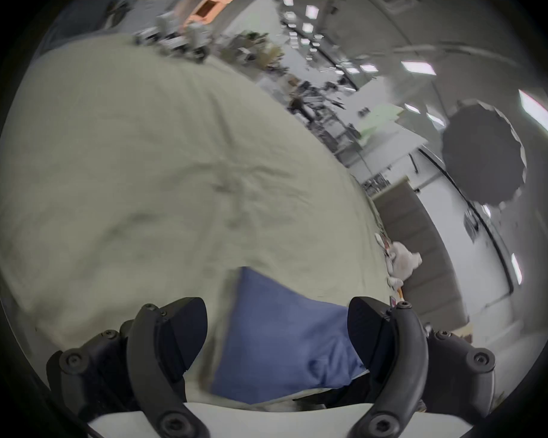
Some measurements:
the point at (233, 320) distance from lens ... 15.1 cm.
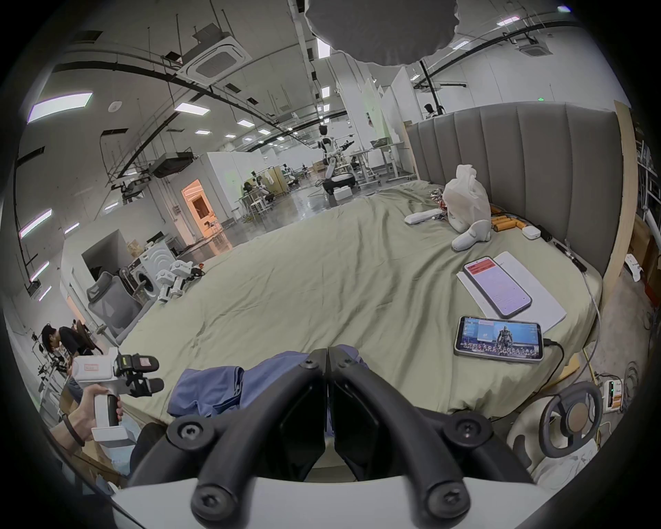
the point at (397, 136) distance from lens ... 304.8 cm.
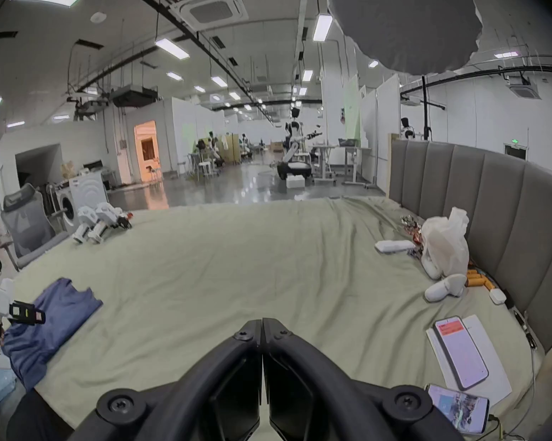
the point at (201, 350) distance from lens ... 29.0 cm.
